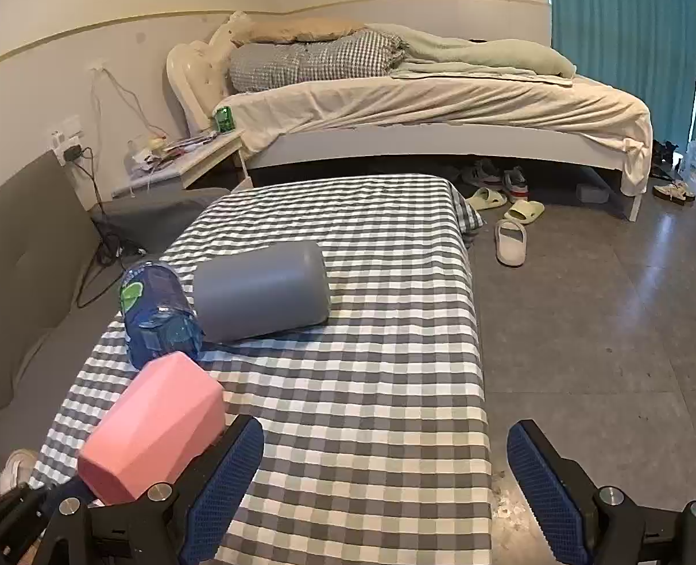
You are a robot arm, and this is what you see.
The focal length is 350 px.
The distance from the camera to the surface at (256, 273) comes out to 26 centimeters.
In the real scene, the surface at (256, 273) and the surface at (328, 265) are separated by 12 centimeters, point to point.
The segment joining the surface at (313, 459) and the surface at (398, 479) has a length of 5 centimeters.
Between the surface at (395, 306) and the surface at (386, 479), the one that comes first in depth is the surface at (386, 479).
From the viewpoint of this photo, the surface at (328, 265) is 36 centimeters away.
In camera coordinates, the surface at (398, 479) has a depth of 18 centimeters.
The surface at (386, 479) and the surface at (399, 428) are 4 centimeters apart.
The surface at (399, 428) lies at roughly 21 centimeters from the camera.
